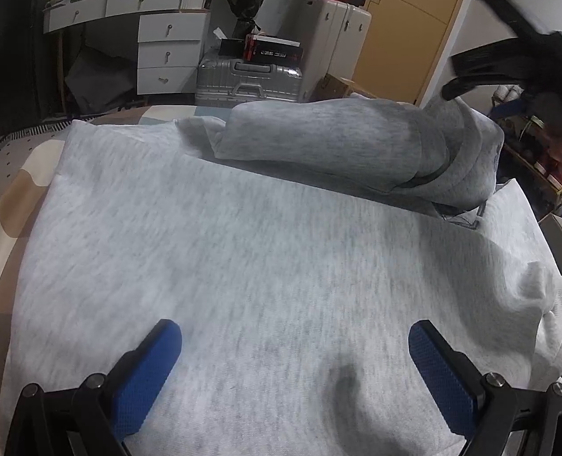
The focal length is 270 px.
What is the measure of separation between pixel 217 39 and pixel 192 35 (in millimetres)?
170

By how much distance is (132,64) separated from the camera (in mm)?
1234

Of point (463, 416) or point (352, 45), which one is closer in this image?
point (463, 416)

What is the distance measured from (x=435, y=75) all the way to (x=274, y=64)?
5.167 ft

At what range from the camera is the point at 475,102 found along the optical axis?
1.325m

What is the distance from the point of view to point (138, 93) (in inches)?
49.86

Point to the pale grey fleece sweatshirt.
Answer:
[249, 254]

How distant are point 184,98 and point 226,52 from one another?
0.376m

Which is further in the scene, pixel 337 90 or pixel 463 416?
pixel 337 90

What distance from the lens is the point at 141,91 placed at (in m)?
1.266

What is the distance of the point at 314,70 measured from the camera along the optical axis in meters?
1.291

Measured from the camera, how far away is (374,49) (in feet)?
5.485

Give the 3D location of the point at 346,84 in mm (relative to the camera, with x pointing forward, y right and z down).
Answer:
(1113, 296, -681)

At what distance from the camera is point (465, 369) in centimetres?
6.4

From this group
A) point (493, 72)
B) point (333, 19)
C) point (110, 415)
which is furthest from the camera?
point (333, 19)

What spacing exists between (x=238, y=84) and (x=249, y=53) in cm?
16.5

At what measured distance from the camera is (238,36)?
1364 millimetres

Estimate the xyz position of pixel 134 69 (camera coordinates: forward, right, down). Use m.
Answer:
(1.242, -0.895, -0.970)
